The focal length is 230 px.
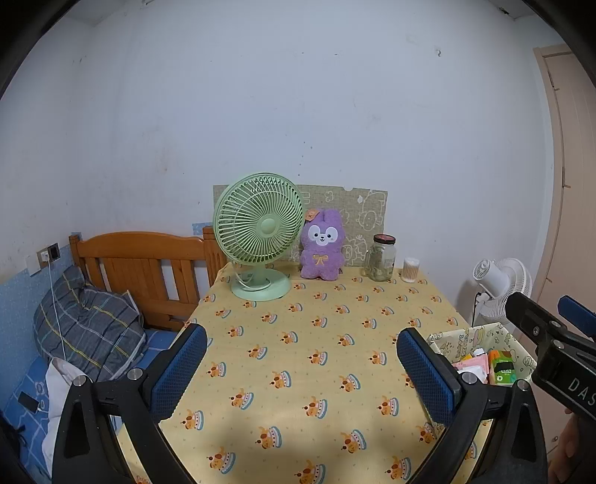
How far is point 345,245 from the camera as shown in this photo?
0.791 meters

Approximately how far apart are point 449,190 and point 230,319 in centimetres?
84.5

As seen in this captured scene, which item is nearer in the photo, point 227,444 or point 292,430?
point 227,444

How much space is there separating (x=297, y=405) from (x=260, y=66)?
0.919 meters

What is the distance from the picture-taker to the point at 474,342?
0.317 m

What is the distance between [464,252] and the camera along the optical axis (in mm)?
785

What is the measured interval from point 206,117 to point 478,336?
0.958 meters

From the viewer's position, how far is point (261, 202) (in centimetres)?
47.0

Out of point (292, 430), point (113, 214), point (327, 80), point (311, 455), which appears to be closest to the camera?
point (311, 455)

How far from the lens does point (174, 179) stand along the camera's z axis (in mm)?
702

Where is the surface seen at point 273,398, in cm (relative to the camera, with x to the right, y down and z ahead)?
(-4.3, 21.9, 31.6)

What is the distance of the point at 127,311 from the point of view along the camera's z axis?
744 mm

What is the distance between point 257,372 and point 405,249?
0.670 meters

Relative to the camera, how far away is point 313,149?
0.674 metres

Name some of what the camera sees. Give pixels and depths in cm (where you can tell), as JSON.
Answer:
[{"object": "grey plaid pillow", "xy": [88, 324]}, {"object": "green desk fan", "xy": [258, 237], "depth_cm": 48.6}, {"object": "yellow cloth", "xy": [316, 335], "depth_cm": 46.7}, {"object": "patterned green board", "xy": [364, 208], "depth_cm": 74.2}, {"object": "wooden bed headboard", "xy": [141, 261], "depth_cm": 79.1}]

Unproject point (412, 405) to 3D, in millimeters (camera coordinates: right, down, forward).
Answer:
(181, 236, 286)

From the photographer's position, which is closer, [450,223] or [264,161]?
[264,161]

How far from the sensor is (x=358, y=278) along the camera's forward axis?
0.724 m
